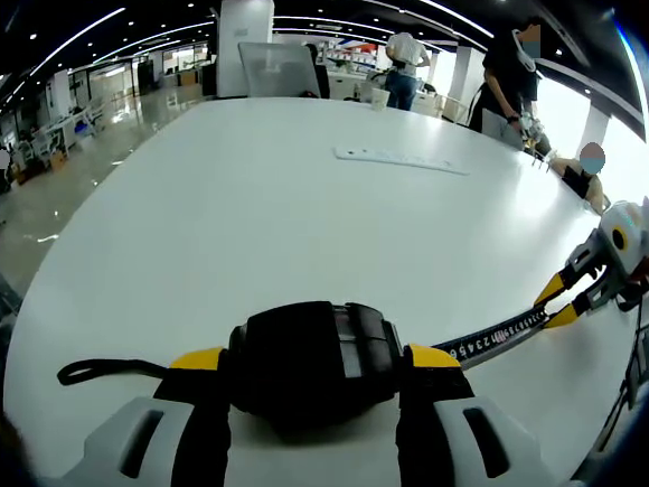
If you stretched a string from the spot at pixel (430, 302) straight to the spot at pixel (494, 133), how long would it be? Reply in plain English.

I'd say 52.3 inches.

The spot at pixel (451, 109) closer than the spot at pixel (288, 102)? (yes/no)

no

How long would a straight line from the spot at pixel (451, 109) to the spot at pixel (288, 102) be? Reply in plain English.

~216.3 inches

